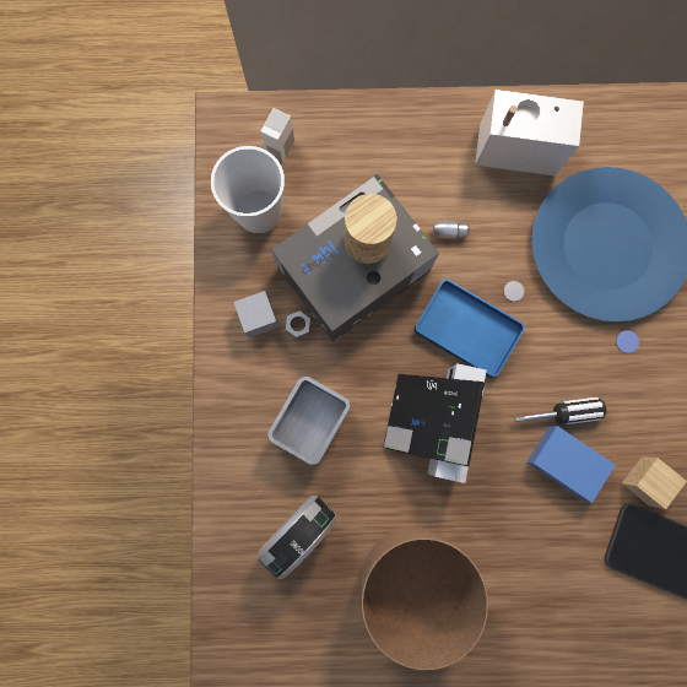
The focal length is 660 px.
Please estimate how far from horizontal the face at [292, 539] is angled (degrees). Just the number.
2
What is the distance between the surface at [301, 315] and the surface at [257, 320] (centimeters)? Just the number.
5
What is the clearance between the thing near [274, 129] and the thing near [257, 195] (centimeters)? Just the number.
3
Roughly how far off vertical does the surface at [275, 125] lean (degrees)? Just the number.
89
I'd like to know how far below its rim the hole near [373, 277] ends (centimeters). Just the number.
1
